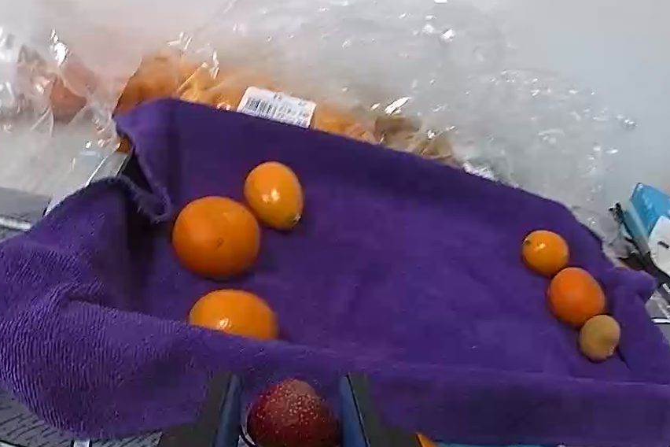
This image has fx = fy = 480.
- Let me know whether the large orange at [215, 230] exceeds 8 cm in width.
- No
